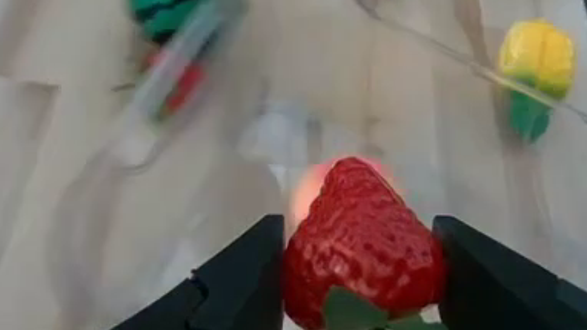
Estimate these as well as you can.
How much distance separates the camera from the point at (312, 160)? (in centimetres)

28.4cm.

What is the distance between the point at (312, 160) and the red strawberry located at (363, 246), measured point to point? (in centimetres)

19.7cm.

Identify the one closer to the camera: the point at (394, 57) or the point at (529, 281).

The point at (529, 281).

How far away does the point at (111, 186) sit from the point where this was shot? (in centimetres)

25.6cm.

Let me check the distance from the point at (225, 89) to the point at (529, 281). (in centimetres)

24.2cm.

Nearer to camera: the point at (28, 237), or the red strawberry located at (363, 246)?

The red strawberry located at (363, 246).

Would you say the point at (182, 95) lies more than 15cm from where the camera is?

Yes.

